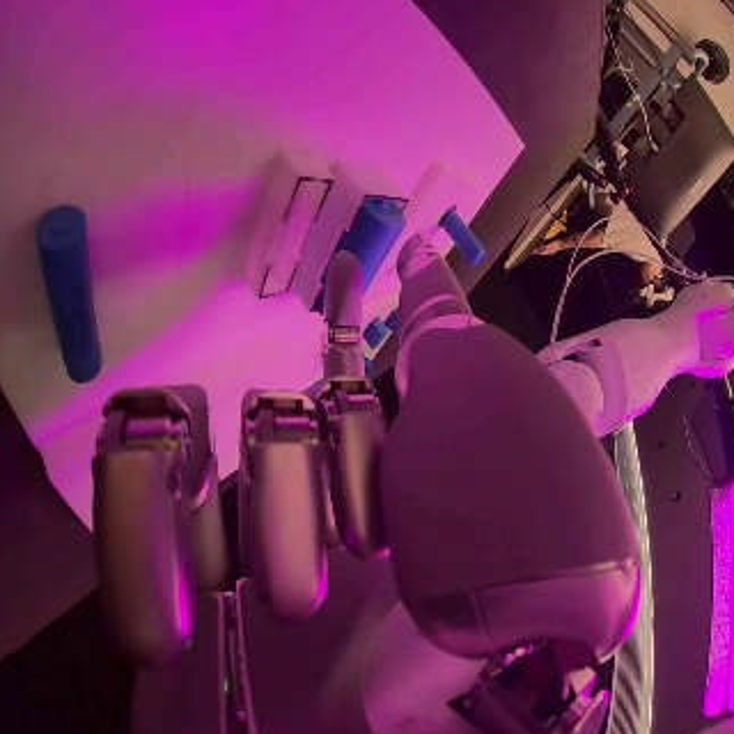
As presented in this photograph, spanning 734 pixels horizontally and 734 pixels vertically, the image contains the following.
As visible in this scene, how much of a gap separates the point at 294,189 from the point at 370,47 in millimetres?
52

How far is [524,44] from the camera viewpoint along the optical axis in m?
0.138

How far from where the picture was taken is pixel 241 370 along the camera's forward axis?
201mm

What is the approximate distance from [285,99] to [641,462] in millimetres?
3131

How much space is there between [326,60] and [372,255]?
0.075 meters

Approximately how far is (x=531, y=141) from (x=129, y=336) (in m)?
0.371

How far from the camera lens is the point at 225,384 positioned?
0.644ft

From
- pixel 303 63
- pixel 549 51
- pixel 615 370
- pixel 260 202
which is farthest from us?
pixel 615 370

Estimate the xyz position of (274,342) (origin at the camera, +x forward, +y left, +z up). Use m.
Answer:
(0.207, 0.064, 0.013)

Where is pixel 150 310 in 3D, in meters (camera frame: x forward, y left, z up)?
(0.108, 0.089, 0.018)

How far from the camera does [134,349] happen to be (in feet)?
0.375

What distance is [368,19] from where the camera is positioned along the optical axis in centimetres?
8.0

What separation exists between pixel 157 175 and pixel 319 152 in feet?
0.213

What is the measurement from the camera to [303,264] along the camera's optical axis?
0.144 metres

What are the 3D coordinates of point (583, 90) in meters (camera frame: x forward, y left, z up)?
(0.254, -0.255, 0.269)

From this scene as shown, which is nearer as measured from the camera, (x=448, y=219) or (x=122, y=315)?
(x=122, y=315)

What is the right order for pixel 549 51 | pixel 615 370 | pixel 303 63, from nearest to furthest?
pixel 303 63 → pixel 549 51 → pixel 615 370

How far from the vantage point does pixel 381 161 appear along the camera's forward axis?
0.146m

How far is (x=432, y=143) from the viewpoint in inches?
6.35

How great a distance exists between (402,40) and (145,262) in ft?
0.385

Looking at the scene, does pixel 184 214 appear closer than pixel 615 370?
Yes

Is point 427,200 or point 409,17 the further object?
point 427,200

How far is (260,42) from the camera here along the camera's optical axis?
67 mm
